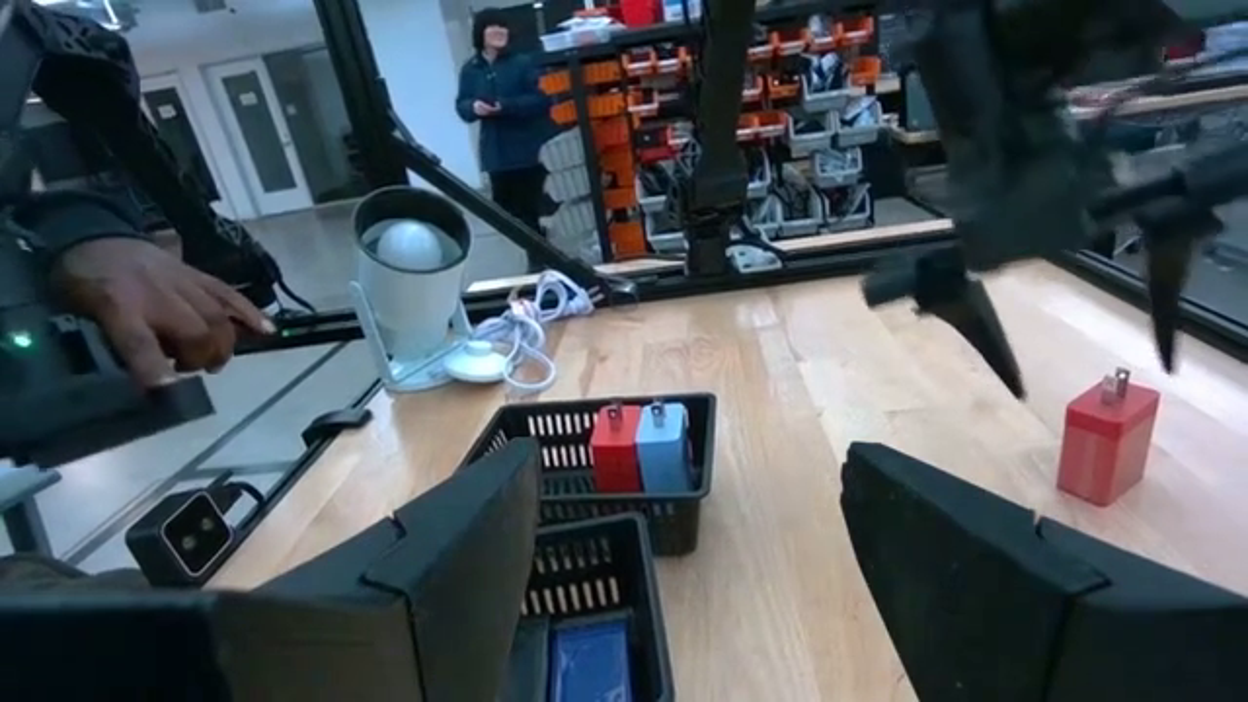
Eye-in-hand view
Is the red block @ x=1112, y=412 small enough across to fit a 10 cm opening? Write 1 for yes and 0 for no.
1
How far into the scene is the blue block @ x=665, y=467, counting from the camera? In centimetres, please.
It's about 37 cm away.
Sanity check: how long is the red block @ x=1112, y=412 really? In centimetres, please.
About 7 cm.
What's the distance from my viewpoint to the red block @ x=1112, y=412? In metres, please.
Somewhere near 0.33 m.
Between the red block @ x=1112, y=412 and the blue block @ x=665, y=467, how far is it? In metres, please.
It comes to 0.24 m.
